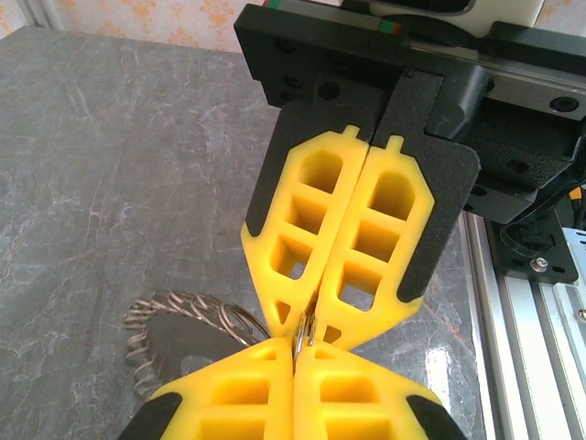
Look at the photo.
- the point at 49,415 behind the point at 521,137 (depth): 13.7 centimeters
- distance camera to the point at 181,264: 32.2 centimeters
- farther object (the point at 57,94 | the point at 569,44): The point at 57,94
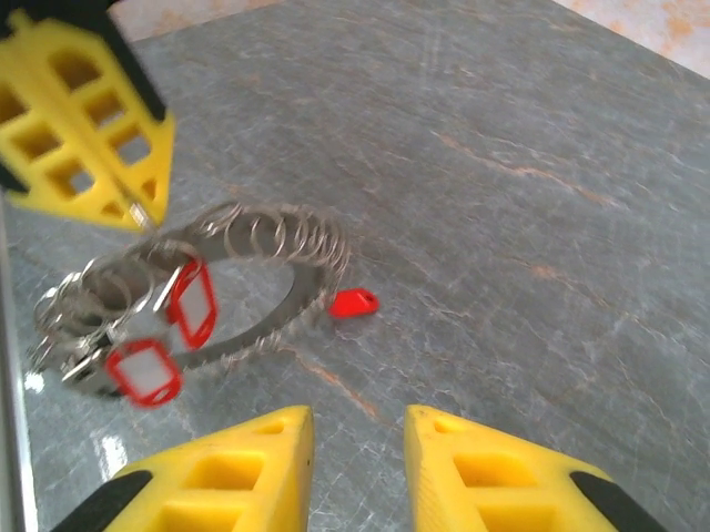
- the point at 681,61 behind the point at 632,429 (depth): 24.5 centimeters
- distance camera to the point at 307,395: 27.7 centimeters
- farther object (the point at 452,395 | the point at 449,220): The point at 449,220
